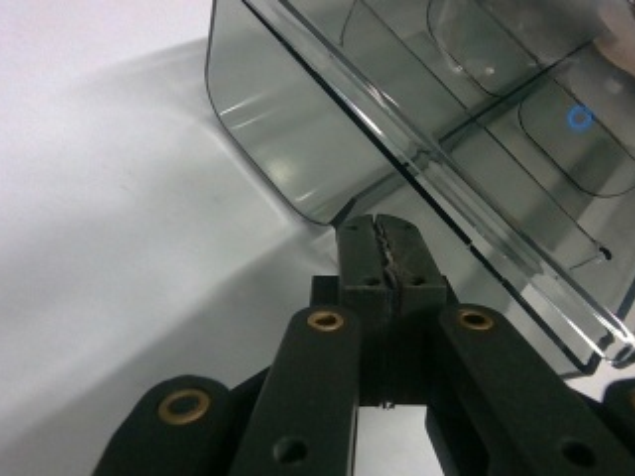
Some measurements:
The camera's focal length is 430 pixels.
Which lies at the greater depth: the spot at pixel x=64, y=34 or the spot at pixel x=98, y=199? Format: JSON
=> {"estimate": "spot at pixel x=64, y=34"}
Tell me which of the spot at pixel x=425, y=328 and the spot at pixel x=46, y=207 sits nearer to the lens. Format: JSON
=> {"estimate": "spot at pixel x=425, y=328"}
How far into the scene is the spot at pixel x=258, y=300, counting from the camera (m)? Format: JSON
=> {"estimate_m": 0.118}
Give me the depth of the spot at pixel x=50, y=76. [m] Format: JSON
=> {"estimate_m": 0.128}
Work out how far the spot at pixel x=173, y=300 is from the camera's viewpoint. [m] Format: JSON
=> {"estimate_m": 0.110}
